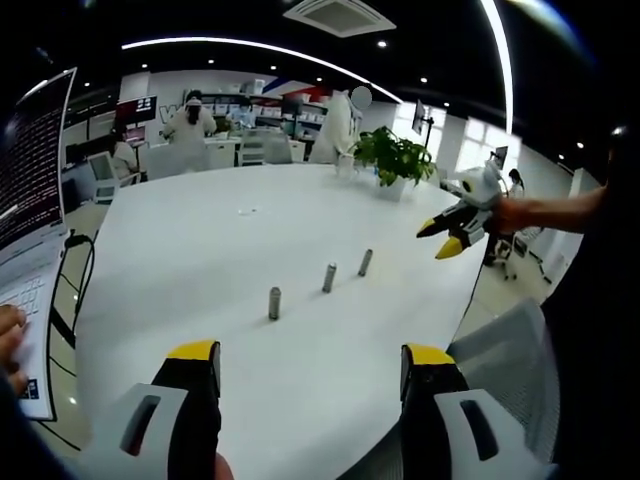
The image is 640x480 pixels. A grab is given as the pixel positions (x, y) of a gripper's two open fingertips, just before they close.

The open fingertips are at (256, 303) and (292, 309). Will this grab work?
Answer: Yes

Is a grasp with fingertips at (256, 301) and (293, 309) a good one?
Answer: Yes

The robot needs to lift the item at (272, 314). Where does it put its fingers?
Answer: [[259, 302], [290, 308]]

